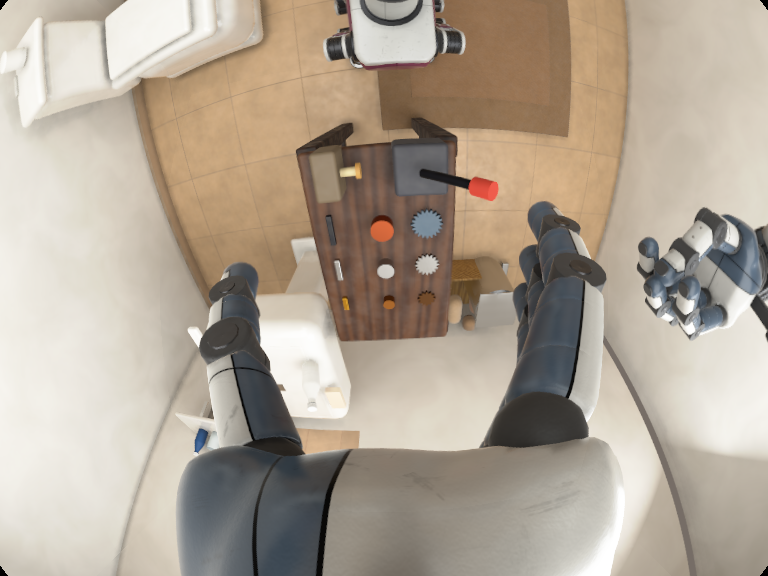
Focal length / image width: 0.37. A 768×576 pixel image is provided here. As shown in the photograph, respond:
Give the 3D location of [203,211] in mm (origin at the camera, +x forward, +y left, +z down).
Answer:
(1590, 1199, -508)

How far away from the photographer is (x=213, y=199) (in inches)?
60.78

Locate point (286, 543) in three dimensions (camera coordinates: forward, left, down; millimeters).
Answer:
(21, 11, 28)

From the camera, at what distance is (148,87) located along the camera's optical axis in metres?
1.026

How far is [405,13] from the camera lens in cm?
56.2

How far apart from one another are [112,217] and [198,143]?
0.675m

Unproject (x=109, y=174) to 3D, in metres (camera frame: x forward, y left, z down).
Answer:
(0.968, 1.523, -0.630)

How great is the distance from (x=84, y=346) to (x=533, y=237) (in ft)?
8.803

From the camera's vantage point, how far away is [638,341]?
4.221 ft

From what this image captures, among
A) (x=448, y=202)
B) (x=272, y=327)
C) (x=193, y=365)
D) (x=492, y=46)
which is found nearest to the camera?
(x=448, y=202)

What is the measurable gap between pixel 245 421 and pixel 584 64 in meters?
1.973

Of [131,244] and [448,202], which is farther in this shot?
[131,244]

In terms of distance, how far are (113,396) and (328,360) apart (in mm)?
1294

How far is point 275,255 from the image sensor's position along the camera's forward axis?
1804mm

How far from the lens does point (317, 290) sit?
55.96 inches

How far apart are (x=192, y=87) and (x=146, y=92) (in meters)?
0.402

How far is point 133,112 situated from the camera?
103.1 centimetres

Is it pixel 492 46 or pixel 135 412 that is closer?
pixel 492 46

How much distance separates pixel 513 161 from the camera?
4.586ft

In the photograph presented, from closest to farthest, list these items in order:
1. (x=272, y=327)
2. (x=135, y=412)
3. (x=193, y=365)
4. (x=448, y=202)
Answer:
(x=448, y=202) < (x=272, y=327) < (x=135, y=412) < (x=193, y=365)

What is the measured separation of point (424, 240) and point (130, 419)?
1804mm

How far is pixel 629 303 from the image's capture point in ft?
4.556

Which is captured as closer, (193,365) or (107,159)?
(107,159)
